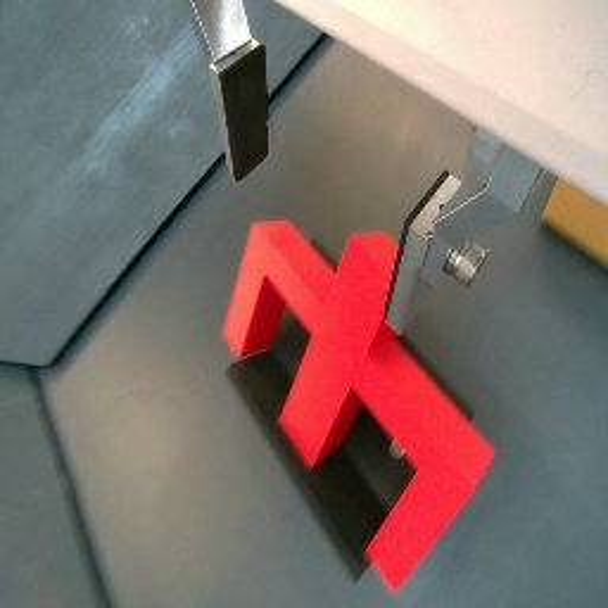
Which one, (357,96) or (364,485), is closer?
(364,485)

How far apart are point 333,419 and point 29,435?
0.863 feet

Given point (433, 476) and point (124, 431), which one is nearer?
point (433, 476)

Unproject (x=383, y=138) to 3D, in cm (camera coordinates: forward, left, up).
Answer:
(30.3, -7.1, 10.1)

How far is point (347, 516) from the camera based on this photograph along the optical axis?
204 mm

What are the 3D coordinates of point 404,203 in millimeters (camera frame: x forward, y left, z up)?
(281, -82, 57)

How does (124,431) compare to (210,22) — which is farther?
(124,431)

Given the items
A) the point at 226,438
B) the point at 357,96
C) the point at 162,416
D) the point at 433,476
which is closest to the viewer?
the point at 433,476

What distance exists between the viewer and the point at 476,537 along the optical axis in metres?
0.21

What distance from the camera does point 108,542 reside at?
0.889 ft

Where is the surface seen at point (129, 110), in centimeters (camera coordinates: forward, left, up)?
(31.8, 14.5, 12.5)

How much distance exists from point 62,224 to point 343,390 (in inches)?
10.68

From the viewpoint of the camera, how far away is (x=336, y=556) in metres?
0.23

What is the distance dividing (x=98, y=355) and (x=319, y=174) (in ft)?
0.74

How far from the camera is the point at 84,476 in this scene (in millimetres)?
293

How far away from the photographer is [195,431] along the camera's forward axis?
0.28 metres

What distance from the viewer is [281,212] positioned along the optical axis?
312mm

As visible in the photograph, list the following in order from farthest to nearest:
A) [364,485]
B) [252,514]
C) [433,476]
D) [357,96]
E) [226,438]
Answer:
[357,96]
[226,438]
[252,514]
[364,485]
[433,476]

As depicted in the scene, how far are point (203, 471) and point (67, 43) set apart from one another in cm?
28.1

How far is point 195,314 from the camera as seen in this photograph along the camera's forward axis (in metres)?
0.31

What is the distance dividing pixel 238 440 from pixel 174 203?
17.3 centimetres

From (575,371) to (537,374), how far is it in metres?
0.02

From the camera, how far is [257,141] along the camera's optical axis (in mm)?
168
